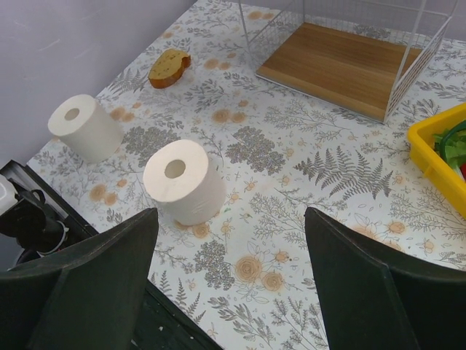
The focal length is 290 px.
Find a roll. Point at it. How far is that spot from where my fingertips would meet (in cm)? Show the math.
Where the fingertips would meet: pixel (230, 215), depth ≈ 14.9 cm
Roll: pixel (81, 124), depth ≈ 55.5 cm
Ahead = object depth - fingertip depth = 55.5 - 14.9 = 40.6 cm
Right of the fingertips ≈ -29.5 cm
Down from the fingertips ≈ -12.4 cm
Total distance = √(ahead² + right² + down²) = √(40.6² + (-29.5)² + (-12.4)²) = 51.7 cm
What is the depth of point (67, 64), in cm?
70.5
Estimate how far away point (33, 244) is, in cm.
49.4
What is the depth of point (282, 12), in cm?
66.8
